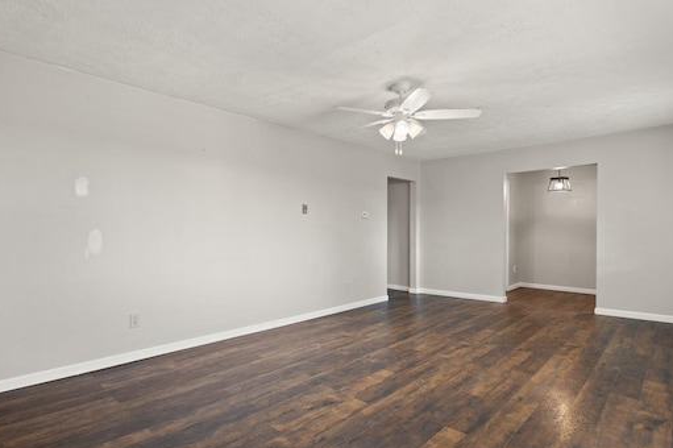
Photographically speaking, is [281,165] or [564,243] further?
[564,243]

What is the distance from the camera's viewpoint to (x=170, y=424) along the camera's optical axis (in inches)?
91.4

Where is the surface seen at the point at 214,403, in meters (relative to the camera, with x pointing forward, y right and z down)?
(2.62, -0.87, 1.27)

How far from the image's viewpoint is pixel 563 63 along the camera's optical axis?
3.14 metres

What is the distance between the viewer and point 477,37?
267 centimetres

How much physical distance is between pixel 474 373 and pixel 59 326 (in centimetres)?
347

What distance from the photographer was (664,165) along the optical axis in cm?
509

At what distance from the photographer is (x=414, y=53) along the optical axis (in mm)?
2875

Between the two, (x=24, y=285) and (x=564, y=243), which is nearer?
(x=24, y=285)

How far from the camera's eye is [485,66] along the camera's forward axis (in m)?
3.14

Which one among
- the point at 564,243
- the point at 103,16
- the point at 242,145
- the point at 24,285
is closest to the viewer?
the point at 103,16

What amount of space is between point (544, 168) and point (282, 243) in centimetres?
426

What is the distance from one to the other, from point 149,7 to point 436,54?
200 centimetres

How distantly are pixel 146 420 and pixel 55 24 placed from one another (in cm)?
266

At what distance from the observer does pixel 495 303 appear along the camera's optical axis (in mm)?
6341

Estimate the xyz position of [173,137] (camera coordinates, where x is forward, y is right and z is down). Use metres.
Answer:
(3.75, -1.66, -0.87)

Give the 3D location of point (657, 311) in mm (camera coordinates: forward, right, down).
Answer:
(5127, 4207, 1153)

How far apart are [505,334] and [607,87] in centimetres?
275

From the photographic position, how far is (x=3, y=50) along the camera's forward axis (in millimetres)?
2752

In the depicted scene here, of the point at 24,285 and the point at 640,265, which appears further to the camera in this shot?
the point at 640,265

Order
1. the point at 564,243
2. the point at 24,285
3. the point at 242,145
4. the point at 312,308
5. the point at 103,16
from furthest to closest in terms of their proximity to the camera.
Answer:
the point at 564,243
the point at 312,308
the point at 242,145
the point at 24,285
the point at 103,16

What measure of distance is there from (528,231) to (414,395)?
6440 mm

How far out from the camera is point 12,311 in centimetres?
277
